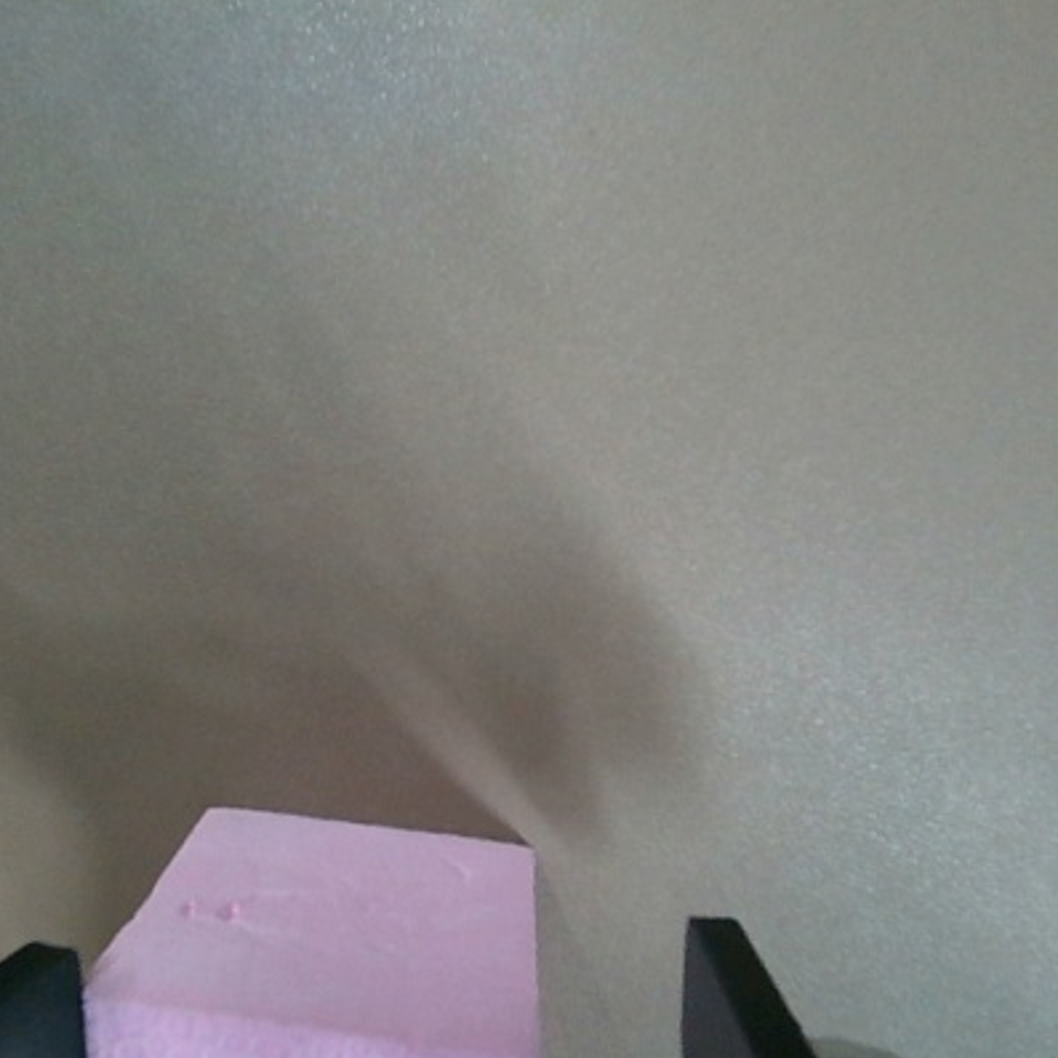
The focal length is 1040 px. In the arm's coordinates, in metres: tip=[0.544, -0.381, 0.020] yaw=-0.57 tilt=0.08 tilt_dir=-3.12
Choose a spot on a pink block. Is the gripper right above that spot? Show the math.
Pink block: at (313, 1014)
Spot straight below the gripper: (383, 969)
Gap right in the image: about -0.005 m
Gap up in the image: about 0.011 m, after correcting for the viewing angle (in raw pixels, the point is below the landing spot)
Image right, in the arm's axes = (cos(yaw), sin(yaw)) = (cos(-0.57), sin(-0.57)) = (0.842, -0.540)
Image up, in the arm's axes = (-sin(yaw), cos(yaw)) = (0.540, 0.842)
Move = gap right * image right + gap up * image up = -0.005 * (0.842, -0.540) + 0.011 * (0.540, 0.842) = (0.002, 0.012) m
Goal = tip + move = (0.544, -0.381) + (0.002, 0.012) = (0.546, -0.369) m
Distance to move = sqrt(0.002^2 + 0.012^2) = 0.012 m
Lined up (within 0.02 m)? 0.012 < 0.02, so yes
